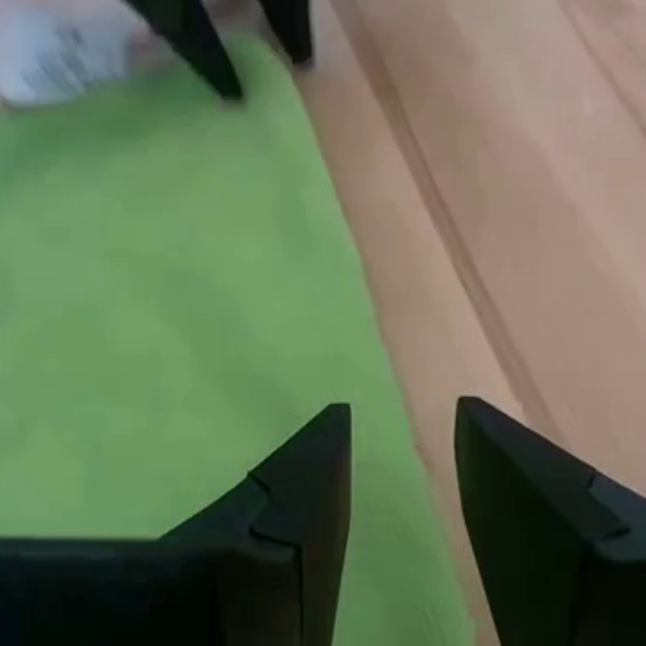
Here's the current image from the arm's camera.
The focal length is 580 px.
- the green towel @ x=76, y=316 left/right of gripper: left
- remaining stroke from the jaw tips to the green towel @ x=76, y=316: 86 mm
